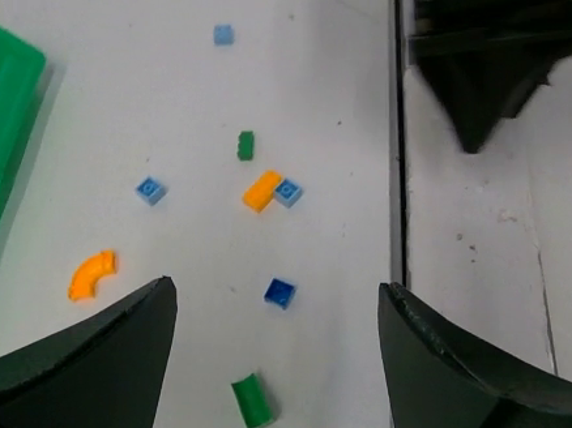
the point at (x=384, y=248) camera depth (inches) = 14
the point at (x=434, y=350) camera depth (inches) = 4
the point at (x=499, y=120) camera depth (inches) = 12
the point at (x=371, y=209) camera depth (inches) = 15
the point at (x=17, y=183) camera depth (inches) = 17
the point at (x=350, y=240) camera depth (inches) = 15
